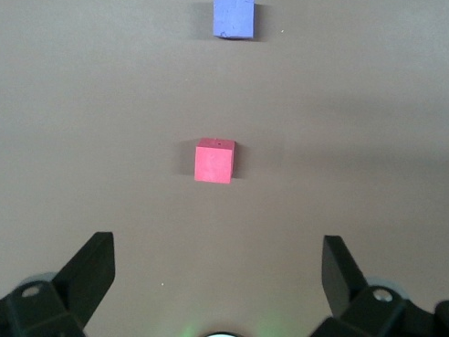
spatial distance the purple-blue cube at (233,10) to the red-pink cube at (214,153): 22.8 centimeters
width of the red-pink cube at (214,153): 6.0 centimeters
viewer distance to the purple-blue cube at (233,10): 53.7 centimeters
